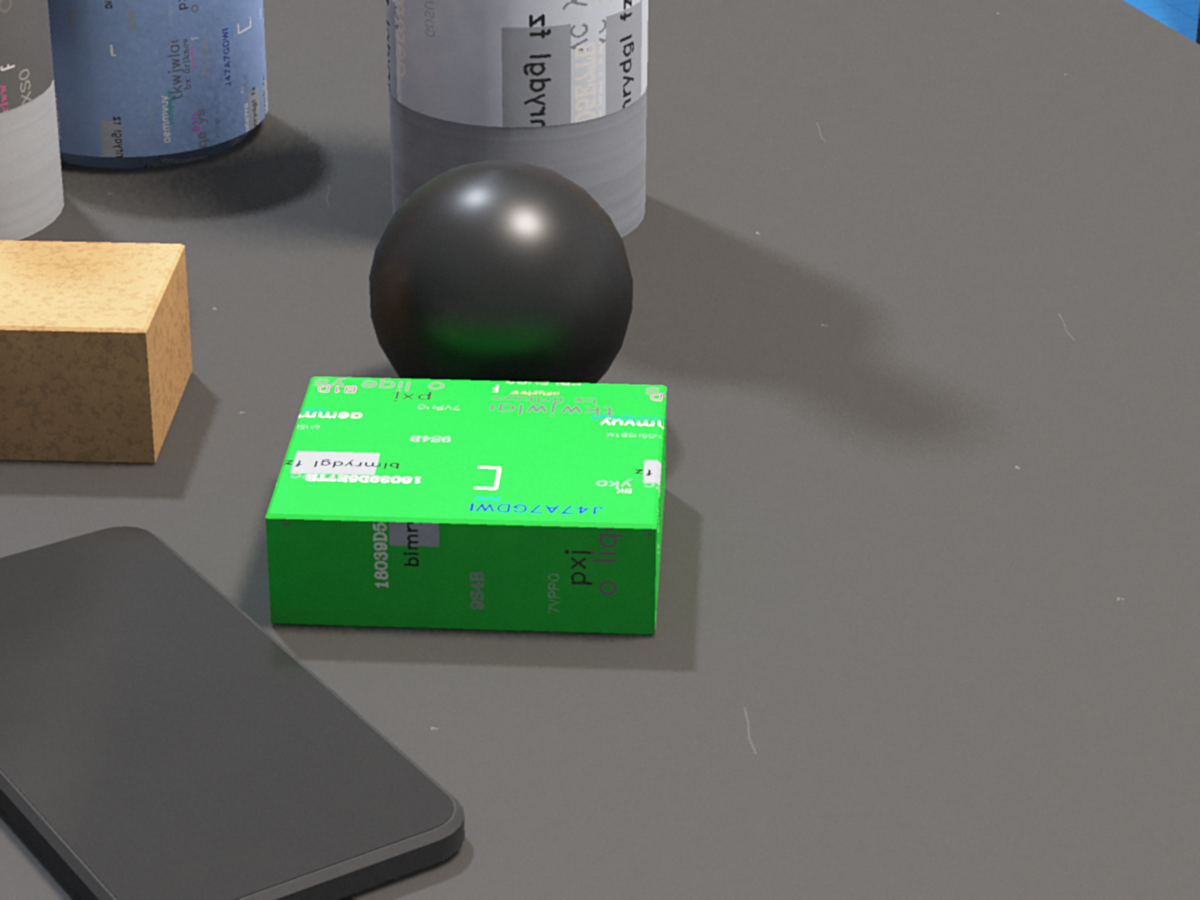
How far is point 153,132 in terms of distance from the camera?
904mm

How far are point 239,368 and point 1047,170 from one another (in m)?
0.279

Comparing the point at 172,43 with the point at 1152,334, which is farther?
the point at 172,43

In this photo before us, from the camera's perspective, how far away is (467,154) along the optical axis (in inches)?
33.04

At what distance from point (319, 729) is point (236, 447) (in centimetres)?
15.1

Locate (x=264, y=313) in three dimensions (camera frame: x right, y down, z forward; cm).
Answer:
(-9.3, -3.8, 81.4)

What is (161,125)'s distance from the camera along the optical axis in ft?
2.965

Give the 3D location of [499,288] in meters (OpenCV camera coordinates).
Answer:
(-0.024, -0.039, 0.710)

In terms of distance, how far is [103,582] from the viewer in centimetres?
65.9

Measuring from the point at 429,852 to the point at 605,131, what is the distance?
12.76 inches

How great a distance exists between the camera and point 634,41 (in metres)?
0.844

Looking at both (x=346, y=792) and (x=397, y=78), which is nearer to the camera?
(x=346, y=792)

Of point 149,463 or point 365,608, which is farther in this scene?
point 149,463

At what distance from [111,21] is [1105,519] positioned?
35.5cm

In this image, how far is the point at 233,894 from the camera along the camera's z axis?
21.69 inches

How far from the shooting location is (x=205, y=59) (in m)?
0.903

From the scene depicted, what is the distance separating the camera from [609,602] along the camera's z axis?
651mm
